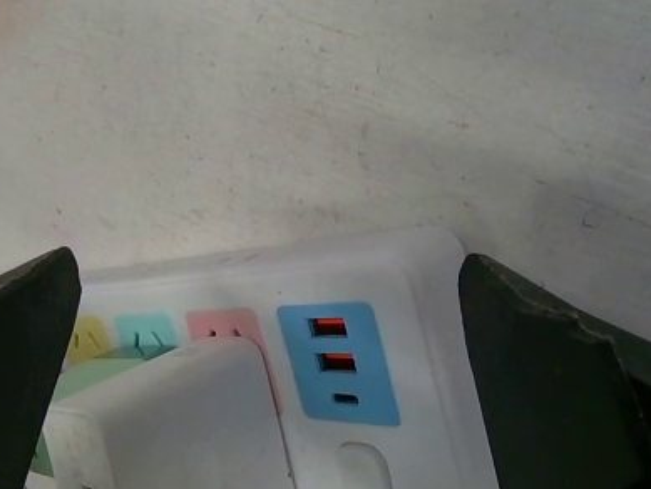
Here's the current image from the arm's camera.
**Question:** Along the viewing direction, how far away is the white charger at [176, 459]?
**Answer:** About 170 millimetres.

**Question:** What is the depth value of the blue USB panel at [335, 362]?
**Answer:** About 182 millimetres.

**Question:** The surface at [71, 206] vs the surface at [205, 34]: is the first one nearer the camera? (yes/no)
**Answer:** No.

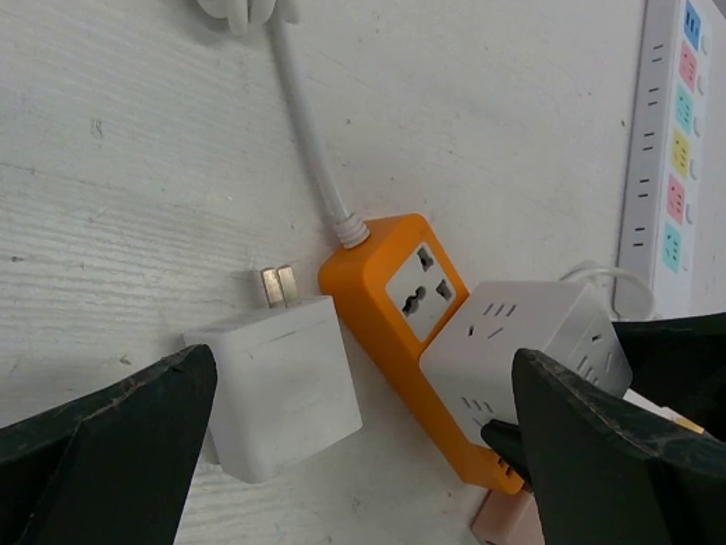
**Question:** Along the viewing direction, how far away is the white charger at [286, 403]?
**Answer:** About 198 millimetres.

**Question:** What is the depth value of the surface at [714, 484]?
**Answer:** About 57 millimetres.

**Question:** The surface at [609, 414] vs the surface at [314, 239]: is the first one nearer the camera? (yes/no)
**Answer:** Yes.

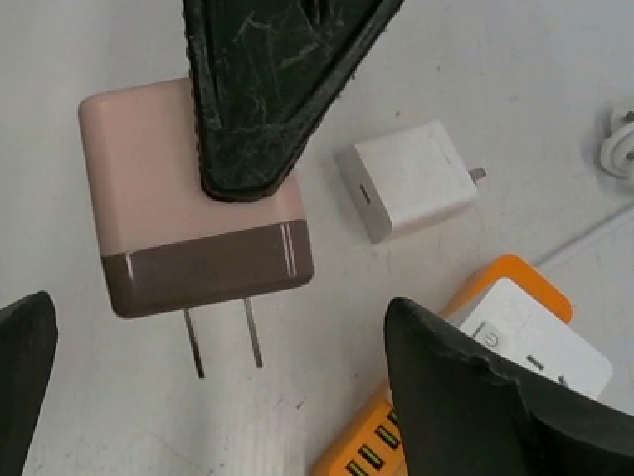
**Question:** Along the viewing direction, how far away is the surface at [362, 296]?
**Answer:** About 363 millimetres.

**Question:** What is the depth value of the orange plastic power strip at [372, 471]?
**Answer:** About 301 millimetres.

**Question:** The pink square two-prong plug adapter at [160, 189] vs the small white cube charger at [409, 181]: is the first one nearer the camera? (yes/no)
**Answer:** Yes.

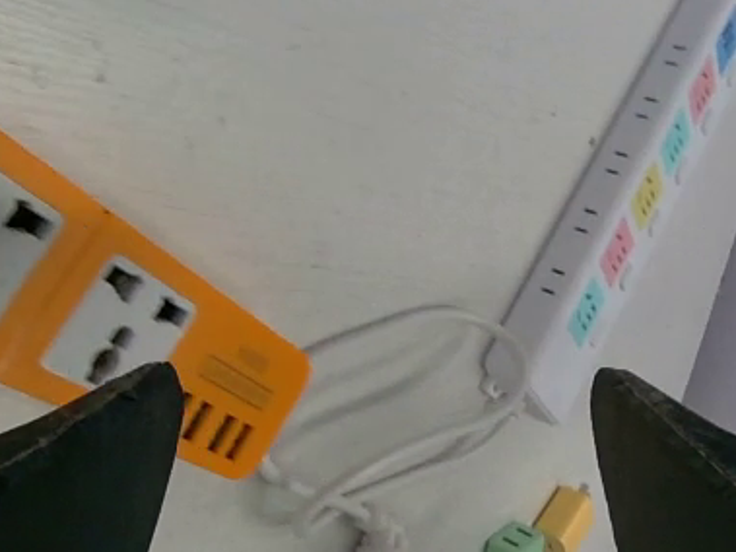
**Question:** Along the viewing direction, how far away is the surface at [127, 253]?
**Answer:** About 200 millimetres.

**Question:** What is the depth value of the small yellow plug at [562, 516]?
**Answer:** About 555 millimetres.

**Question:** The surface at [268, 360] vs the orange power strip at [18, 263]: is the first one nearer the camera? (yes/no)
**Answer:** No.

